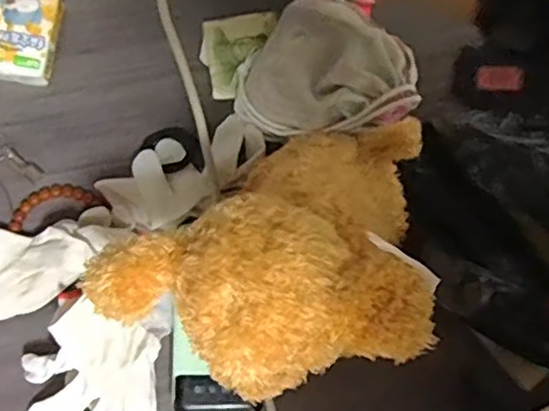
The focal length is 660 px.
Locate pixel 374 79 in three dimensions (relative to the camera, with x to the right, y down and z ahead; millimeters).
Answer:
(73, -92, 486)

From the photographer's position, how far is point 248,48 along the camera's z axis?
54.9 centimetres

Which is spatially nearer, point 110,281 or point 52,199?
point 110,281

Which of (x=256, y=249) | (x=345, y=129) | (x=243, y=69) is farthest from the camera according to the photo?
(x=243, y=69)

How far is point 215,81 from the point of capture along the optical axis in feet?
1.776

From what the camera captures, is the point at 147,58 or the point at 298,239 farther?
the point at 147,58

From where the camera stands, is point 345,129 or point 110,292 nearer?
point 110,292

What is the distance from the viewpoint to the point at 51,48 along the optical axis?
529mm

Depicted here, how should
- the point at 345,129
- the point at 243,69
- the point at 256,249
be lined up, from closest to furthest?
1. the point at 256,249
2. the point at 345,129
3. the point at 243,69

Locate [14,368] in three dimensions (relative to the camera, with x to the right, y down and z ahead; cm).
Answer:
(-20.1, 12.6, 49.9)

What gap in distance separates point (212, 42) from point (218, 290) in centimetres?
27.6

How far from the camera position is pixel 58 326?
0.460 m

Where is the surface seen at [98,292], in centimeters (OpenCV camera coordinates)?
(-9.6, 4.7, 35.3)

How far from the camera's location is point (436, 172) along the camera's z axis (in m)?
0.525

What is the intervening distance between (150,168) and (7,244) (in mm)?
126

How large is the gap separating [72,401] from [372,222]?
0.843 ft

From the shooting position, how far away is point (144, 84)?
1.773ft

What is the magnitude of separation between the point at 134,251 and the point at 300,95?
191 mm

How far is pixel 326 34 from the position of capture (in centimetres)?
49.3

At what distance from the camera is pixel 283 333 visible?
0.331m

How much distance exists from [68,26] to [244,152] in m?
0.189

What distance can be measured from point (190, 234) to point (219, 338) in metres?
0.063

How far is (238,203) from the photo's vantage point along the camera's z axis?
358 millimetres
